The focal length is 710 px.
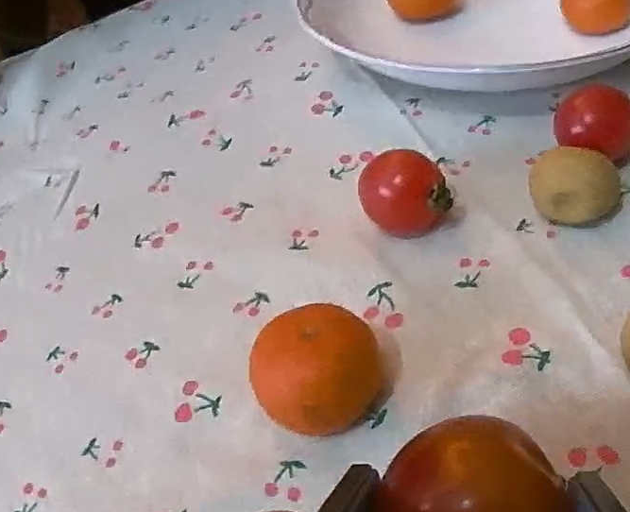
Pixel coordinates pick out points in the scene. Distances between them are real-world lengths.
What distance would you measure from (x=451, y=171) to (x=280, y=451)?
0.401 ft

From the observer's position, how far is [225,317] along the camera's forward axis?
232 millimetres

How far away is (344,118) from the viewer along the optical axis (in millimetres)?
293

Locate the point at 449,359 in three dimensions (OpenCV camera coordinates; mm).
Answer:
(38, 30, 199)

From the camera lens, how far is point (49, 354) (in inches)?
9.46

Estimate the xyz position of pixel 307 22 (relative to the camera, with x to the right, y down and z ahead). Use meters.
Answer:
(-0.006, -0.099, 0.290)

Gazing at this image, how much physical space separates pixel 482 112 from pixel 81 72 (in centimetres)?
24.0

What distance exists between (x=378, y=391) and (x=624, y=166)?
12.6 cm

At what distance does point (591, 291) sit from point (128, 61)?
29.0cm

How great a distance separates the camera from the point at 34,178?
1.054 ft

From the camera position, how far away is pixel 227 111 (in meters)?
0.317

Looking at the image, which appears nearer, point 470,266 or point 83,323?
point 470,266

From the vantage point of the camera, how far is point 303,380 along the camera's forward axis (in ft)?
0.584

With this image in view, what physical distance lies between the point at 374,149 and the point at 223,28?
15.5 centimetres

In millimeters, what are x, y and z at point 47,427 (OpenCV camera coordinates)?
(-91, 53, 217)

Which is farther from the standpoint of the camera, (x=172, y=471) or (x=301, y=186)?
(x=301, y=186)

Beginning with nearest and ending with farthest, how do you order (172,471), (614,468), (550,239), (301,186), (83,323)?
(614,468) < (172,471) < (550,239) < (83,323) < (301,186)

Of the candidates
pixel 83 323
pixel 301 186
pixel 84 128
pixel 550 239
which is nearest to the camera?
pixel 550 239

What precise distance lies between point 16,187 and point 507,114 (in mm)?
228

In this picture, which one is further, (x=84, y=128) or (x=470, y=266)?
(x=84, y=128)

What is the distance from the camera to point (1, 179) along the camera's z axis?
1.077 ft

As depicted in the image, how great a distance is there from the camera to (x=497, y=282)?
0.701ft

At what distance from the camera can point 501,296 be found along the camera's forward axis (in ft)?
0.689
